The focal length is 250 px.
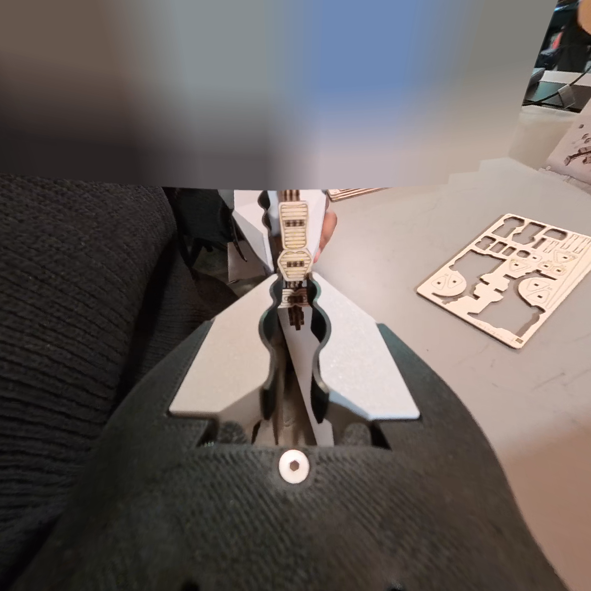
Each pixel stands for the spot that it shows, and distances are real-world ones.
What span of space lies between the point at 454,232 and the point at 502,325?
13.3cm

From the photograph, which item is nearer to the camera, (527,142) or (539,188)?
(539,188)

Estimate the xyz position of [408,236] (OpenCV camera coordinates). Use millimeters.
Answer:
(141, -73, 309)

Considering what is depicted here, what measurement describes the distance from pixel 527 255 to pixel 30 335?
38.9cm

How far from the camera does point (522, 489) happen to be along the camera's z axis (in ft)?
0.478

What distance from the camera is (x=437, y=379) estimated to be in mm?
73

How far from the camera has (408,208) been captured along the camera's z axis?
34.8 cm

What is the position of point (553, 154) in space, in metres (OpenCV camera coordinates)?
(0.338, -0.185, 0.324)

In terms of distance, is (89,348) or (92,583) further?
(89,348)

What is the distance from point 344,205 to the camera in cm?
38.7

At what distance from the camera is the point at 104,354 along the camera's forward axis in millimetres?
144

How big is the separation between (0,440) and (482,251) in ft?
1.237

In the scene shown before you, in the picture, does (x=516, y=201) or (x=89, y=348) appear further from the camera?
(x=516, y=201)

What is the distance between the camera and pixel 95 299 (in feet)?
0.468

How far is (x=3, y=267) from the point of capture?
0.356 feet

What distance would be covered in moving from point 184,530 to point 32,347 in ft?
0.406

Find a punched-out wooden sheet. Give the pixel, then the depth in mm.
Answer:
[508, 281], 237 mm

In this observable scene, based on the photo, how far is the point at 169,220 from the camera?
23.3 centimetres
